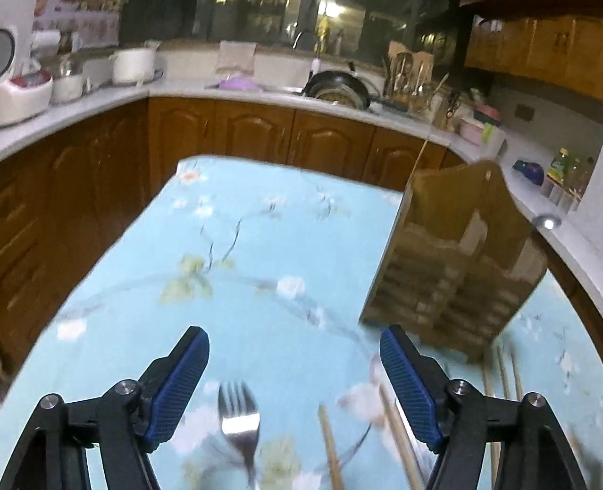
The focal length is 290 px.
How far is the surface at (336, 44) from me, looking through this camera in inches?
Looks like 57.9 in.
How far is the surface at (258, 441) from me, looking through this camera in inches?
Looks like 6.7 in.
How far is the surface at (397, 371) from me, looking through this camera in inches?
Looks like 3.8 in.
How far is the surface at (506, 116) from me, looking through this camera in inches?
Looks like 54.4 in.
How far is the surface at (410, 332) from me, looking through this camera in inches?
Looks like 10.6 in.
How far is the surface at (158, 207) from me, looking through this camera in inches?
Looks like 15.2 in.
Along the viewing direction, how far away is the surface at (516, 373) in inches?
Approximately 9.8 in.
